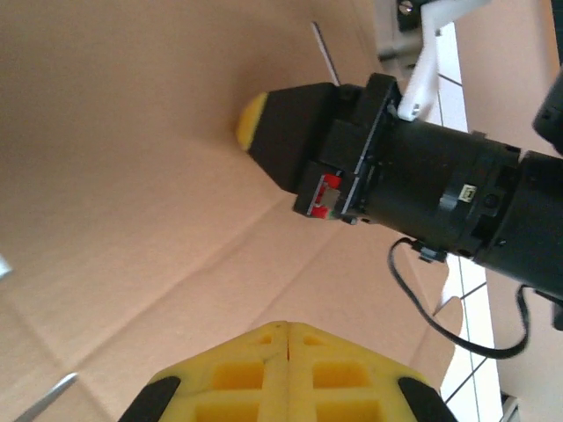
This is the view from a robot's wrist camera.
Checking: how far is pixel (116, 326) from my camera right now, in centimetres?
Roughly 16.8cm from the viewpoint.
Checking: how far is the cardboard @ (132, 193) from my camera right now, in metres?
I'd say 0.180m.
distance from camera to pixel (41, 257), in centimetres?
Close to 15.0cm.
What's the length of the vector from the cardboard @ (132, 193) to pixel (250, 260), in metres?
Around 0.084m.
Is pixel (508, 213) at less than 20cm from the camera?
yes
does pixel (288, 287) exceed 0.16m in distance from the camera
yes
